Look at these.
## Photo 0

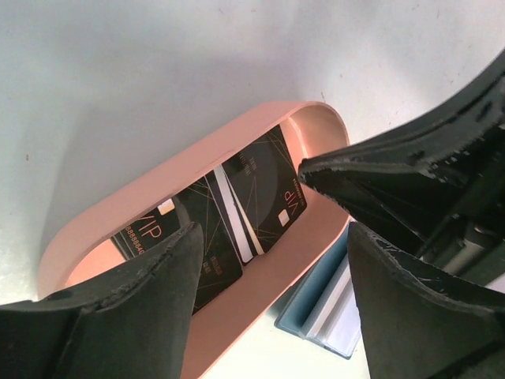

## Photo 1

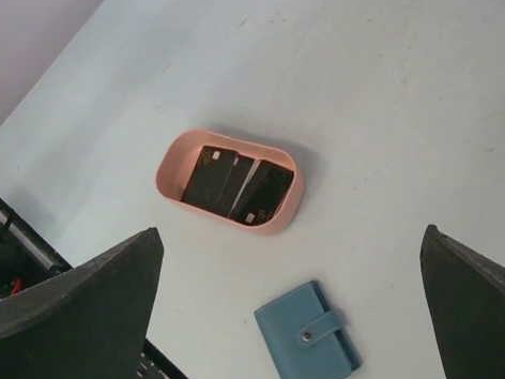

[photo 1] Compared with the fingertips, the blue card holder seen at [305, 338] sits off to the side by 1.3 cm right.
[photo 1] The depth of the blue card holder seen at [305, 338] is 47.2 cm.
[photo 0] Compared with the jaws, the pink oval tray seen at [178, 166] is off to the left.
